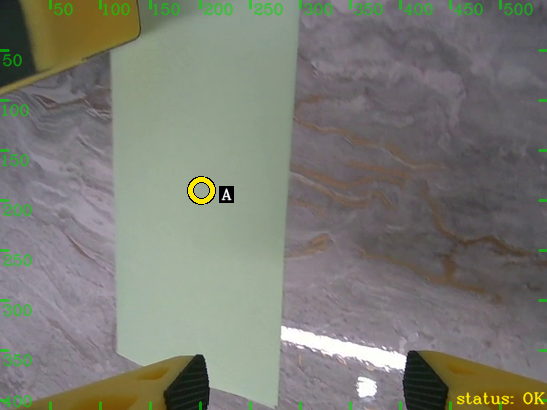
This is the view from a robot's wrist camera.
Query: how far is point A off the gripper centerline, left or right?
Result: 4.4 centimeters left
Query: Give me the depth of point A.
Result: 16.3 centimeters
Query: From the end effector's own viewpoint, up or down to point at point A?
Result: up
